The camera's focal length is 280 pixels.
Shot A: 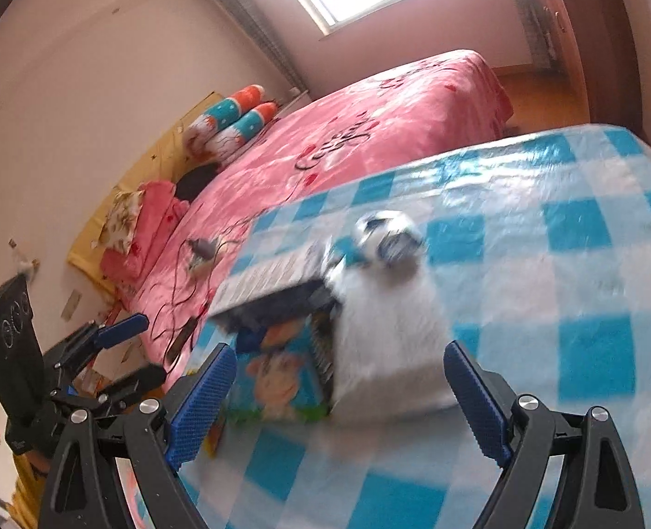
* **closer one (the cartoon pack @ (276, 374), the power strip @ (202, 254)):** cartoon pack
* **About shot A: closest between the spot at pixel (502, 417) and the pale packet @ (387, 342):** spot at pixel (502, 417)
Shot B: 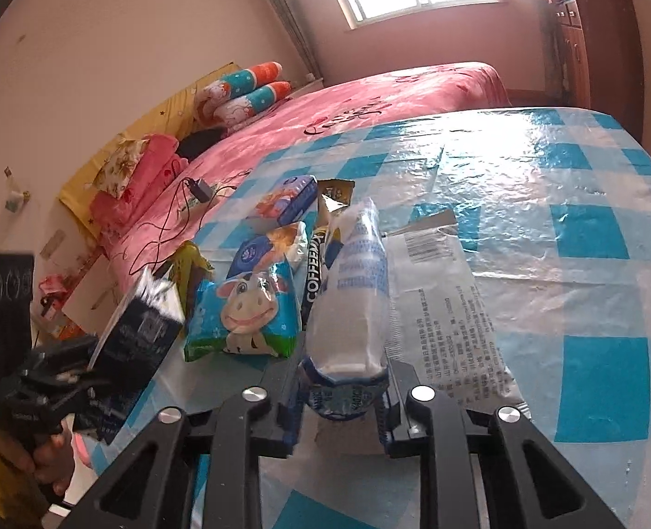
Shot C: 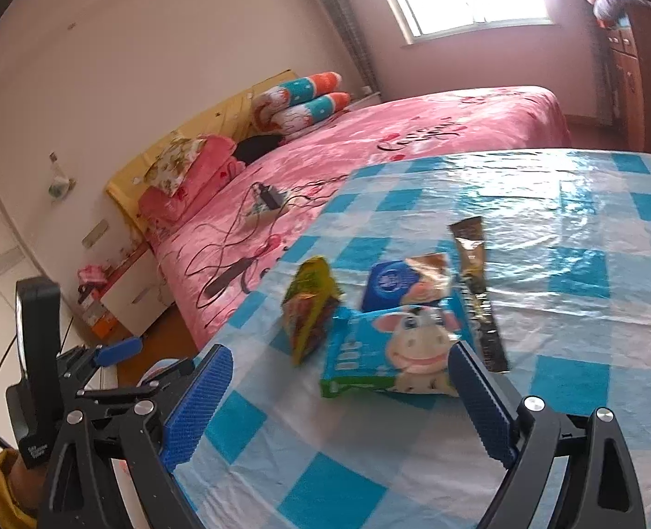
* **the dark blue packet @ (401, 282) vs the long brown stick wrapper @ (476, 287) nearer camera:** long brown stick wrapper
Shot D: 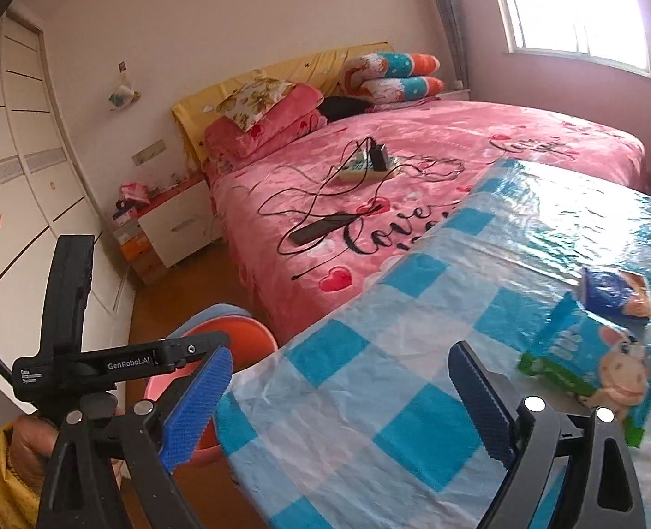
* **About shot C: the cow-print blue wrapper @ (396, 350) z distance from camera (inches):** 7
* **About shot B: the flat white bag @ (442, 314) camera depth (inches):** 5
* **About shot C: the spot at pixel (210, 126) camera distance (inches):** 77
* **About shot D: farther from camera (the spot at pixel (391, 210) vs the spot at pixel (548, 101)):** spot at pixel (548, 101)
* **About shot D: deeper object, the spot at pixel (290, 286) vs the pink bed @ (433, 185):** pink bed @ (433, 185)
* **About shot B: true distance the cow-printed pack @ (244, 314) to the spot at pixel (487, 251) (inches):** 6
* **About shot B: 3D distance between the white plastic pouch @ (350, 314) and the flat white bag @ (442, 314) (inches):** 2
